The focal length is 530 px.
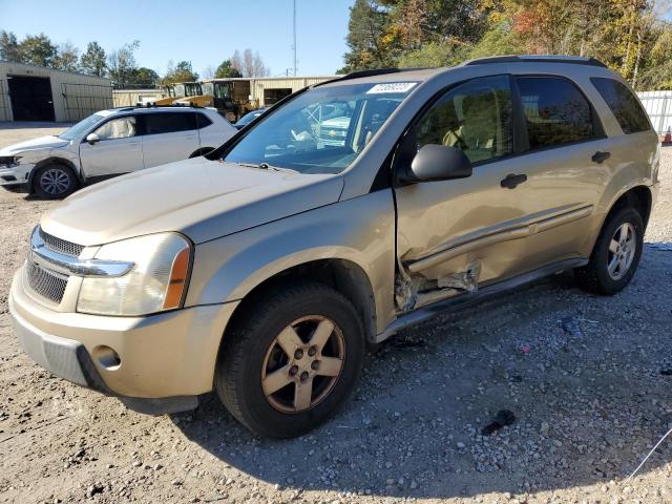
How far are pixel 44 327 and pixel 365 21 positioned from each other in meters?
58.9

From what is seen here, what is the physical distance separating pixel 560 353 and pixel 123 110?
928cm

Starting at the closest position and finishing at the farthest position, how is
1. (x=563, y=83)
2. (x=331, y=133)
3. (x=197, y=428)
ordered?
1. (x=197, y=428)
2. (x=331, y=133)
3. (x=563, y=83)

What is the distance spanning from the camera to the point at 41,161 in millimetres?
9500

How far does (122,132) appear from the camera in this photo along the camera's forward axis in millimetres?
10023

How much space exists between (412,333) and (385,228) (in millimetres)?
1299

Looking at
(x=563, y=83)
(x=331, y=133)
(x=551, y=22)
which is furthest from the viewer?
(x=551, y=22)

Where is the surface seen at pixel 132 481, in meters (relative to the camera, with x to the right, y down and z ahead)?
(-0.95, 1.07, 2.46)

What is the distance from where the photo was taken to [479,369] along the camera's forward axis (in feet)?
11.1

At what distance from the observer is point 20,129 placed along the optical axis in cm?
3080

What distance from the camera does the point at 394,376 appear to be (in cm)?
332

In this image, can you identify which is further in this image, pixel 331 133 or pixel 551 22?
pixel 551 22

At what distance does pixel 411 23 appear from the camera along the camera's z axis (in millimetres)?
43656

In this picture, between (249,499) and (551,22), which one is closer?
(249,499)

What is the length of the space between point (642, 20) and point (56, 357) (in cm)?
2697

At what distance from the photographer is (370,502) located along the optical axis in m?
2.32

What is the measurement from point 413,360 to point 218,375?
1.48 metres

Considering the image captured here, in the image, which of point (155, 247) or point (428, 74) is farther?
point (428, 74)

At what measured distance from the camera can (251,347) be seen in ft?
7.94

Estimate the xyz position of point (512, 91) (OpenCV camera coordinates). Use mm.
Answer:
(1199, -1085, 3572)

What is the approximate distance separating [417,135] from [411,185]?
1.04 feet

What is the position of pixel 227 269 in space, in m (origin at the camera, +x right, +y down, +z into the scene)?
(-0.48, 0.08, 2.32)

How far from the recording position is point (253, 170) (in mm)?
3131
